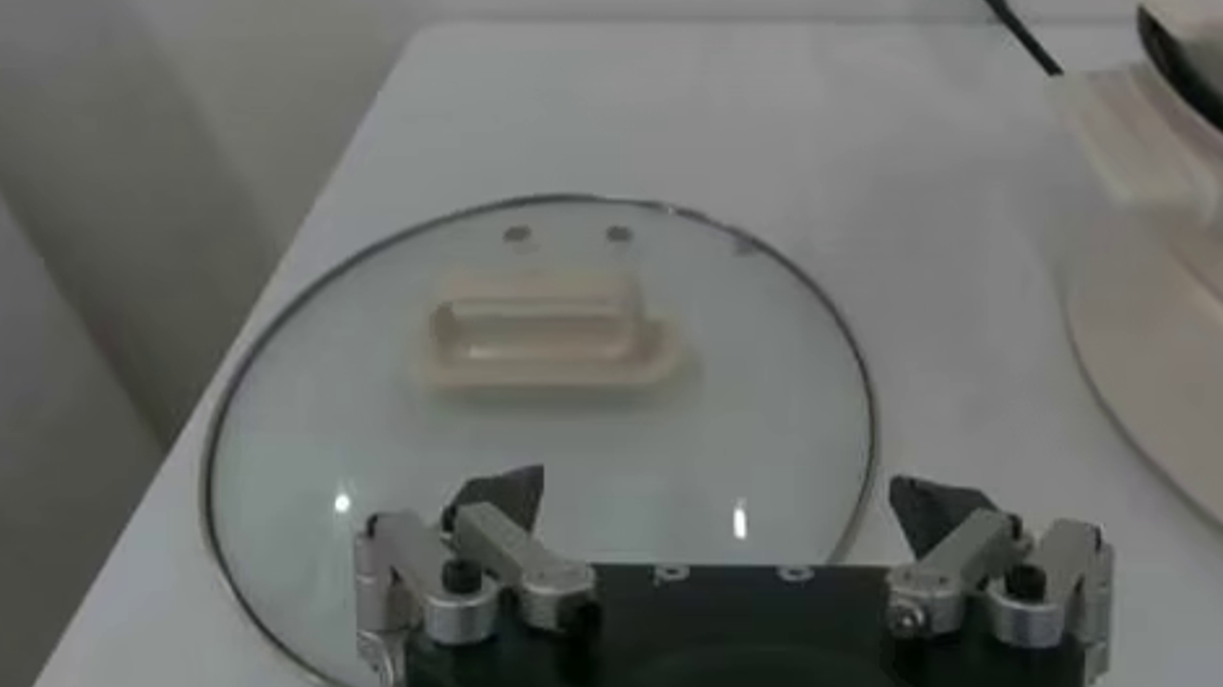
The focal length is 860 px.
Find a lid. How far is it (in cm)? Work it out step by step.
Pixel: (584, 336)
Edge pixels: (203, 514), (845, 328)
Span in the image = √((845 − 203)² + (514 − 328)²) = 668 px
Real span ≈ 27.9 cm
Distance from the camera = focal length × real span ÷ span in the image = 860 × 27.9 ÷ 668 = 35.9 cm
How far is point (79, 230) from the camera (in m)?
0.775
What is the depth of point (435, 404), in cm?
36.3
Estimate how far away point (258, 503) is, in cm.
32.9
